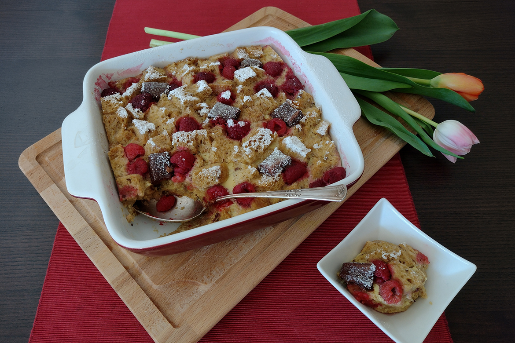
Out of the silver spoon seen at (199,208) and the chocolate chunk seen at (358,274), the one that is bigger in person is the silver spoon.
In this image, the depth of the chocolate chunk seen at (358,274) is roughly 35.5 cm.
A ruler laid along the green leaf seen at (392,76) would read about 19.4 cm.
Straight-line distance, the green leaf seen at (392,76) to the silver spoon seen at (199,208): 26.3 cm.
The silver spoon seen at (199,208) is at a depth of 39.5 cm.
